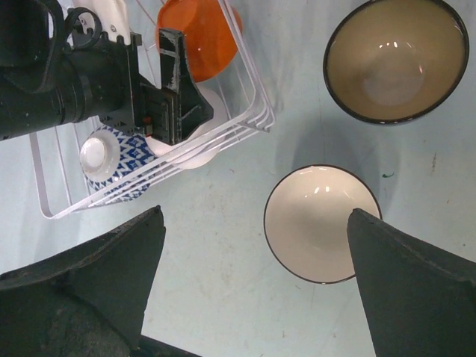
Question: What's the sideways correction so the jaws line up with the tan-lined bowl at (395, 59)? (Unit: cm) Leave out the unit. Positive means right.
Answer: +14.6

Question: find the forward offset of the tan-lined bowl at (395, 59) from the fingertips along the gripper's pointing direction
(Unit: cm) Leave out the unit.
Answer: 22.8

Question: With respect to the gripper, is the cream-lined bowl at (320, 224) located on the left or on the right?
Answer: right

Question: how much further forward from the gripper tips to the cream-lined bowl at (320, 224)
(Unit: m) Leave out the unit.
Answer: 0.109

